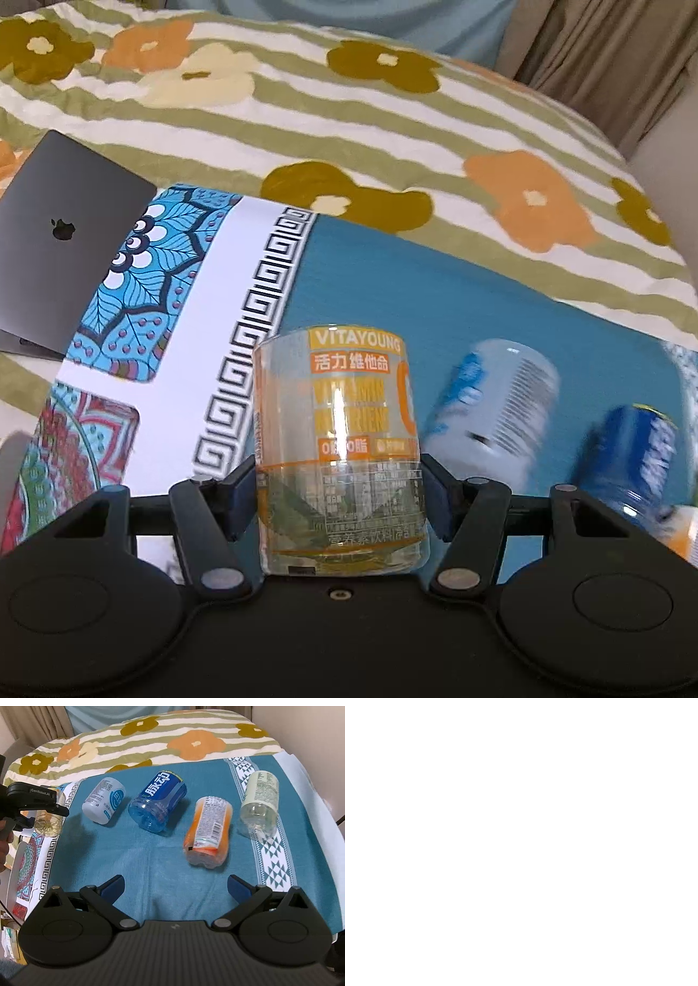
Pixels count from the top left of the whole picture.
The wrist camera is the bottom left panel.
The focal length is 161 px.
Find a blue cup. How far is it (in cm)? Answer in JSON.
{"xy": [158, 806], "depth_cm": 21.8}
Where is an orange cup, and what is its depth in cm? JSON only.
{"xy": [208, 831], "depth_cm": 18.9}
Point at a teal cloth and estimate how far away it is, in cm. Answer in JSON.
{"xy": [140, 857], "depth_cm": 24.8}
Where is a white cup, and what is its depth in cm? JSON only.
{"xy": [105, 804], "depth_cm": 25.2}
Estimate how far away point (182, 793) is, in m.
0.251
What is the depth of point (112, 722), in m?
1.143
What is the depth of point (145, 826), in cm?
25.8
